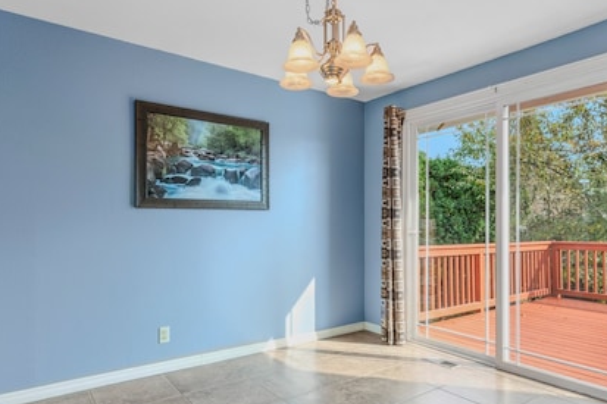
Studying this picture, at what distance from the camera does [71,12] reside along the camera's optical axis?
282 cm

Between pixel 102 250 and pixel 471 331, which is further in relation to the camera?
pixel 471 331

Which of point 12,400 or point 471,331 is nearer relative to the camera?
point 12,400

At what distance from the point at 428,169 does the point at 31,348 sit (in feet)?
11.3

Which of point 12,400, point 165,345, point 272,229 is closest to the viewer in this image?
point 12,400

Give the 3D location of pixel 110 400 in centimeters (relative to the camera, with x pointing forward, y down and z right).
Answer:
(281, 131, -126)

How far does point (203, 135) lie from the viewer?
3498 millimetres

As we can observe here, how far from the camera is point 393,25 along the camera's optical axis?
291 centimetres

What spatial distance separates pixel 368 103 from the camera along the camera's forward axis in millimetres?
4607

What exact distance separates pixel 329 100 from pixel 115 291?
103 inches

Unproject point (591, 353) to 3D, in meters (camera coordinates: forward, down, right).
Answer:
(2.91, 1.07, 2.04)

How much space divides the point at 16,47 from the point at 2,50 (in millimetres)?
83

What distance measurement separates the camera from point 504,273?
3.30 meters

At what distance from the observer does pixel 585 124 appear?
115 inches

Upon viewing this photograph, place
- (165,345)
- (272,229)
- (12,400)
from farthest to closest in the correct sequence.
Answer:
1. (272,229)
2. (165,345)
3. (12,400)

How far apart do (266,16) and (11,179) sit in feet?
6.26

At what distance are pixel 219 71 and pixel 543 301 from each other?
126 inches

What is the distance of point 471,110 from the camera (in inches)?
144

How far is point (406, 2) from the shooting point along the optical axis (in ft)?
8.59

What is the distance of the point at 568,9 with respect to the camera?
264 centimetres

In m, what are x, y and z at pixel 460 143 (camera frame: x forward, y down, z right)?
(3.78, -0.51, 1.40)

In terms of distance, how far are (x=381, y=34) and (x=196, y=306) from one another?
98.0 inches
